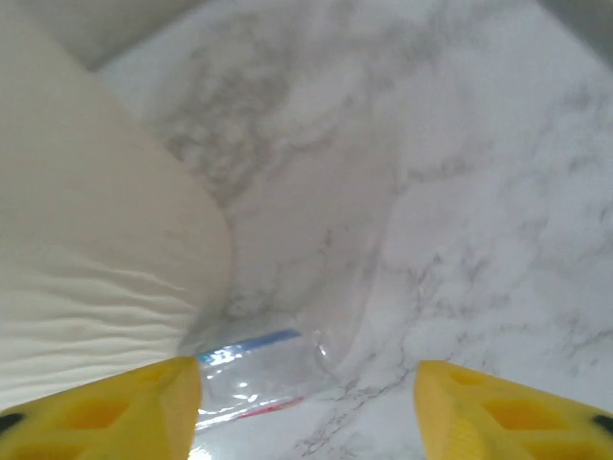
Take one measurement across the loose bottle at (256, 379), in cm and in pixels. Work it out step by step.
Real span ≈ 5.9 cm
Endpoints: (246, 340), (266, 412)
Apparent span = √((266 - 246)² + (412 - 340)²) = 75 px
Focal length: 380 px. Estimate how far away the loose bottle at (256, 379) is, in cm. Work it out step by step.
Depth = focal length · real span / apparent span = 380 · 5.9 / 75 = 29.9 cm
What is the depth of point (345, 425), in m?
0.28
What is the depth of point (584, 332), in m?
0.26
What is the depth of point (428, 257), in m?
0.30
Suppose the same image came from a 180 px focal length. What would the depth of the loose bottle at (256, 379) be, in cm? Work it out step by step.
Depth = focal length · real span / apparent span = 180 · 5.9 / 75 = 14.2 cm
